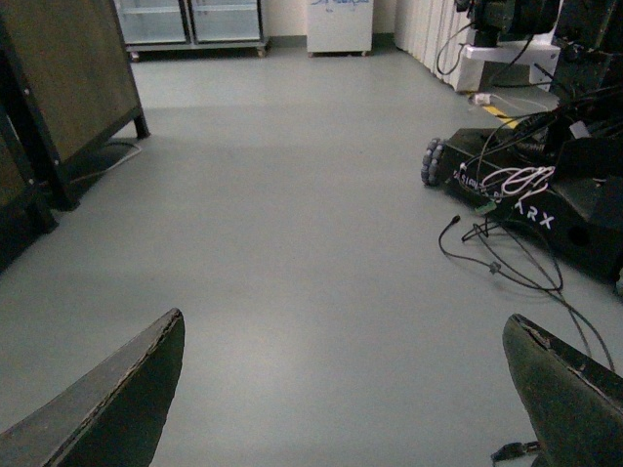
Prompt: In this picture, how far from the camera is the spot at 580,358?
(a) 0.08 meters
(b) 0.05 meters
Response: a

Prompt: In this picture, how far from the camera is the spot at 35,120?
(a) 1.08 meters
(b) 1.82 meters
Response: a

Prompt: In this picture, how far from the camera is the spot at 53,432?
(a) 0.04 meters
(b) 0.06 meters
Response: b

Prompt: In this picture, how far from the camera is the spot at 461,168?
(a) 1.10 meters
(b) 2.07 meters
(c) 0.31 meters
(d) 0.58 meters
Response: a

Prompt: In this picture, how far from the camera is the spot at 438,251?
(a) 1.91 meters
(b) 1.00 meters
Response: b

